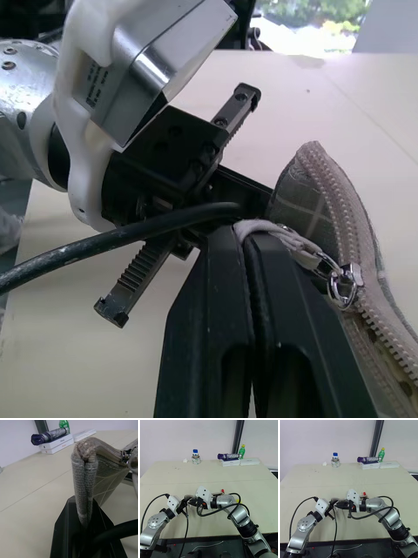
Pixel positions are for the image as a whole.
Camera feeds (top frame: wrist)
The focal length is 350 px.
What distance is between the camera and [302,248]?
0.099 m

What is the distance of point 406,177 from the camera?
33.6 centimetres

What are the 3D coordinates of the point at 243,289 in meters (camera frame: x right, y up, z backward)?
(0.007, -0.015, -0.065)

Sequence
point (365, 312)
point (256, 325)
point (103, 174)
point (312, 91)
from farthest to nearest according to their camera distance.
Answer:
point (312, 91), point (103, 174), point (365, 312), point (256, 325)

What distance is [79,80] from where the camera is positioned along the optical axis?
93 mm

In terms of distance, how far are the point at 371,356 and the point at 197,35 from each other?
3.67 inches

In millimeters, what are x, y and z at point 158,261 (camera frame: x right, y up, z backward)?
(-19, -20, -130)

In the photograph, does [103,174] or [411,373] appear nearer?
[411,373]

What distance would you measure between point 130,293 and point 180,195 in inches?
1.61

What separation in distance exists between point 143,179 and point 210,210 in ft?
0.104

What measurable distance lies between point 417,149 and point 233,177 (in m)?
0.326

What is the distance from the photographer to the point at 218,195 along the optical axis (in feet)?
0.453

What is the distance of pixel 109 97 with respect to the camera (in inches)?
3.59

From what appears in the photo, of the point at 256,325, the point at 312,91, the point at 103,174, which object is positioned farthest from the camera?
the point at 312,91

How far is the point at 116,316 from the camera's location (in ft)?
0.409

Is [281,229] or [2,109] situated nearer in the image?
[281,229]

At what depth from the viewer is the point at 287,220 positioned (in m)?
0.119

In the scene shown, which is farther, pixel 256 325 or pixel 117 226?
pixel 117 226

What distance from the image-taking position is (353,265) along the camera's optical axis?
95mm

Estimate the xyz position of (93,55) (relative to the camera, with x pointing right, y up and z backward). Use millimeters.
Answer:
(-28, 37, -83)

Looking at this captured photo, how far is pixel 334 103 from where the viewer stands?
44.8cm

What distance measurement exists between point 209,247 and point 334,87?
48.2 cm

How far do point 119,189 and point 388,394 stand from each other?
0.350 ft
